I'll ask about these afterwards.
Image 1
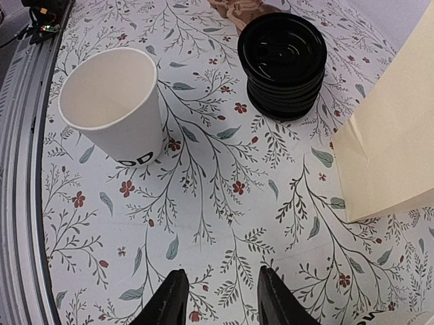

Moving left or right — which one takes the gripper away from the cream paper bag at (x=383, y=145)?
left
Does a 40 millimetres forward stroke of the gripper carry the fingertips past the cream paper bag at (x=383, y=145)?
no
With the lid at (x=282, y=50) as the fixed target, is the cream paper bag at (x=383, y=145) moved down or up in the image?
up
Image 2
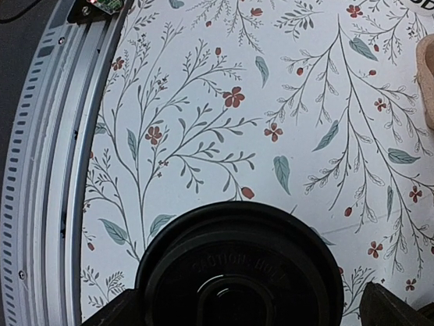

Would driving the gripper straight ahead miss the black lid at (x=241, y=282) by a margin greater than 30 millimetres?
no
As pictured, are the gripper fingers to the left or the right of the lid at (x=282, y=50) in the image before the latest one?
left
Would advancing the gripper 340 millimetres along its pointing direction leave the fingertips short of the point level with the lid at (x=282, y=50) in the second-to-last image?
no
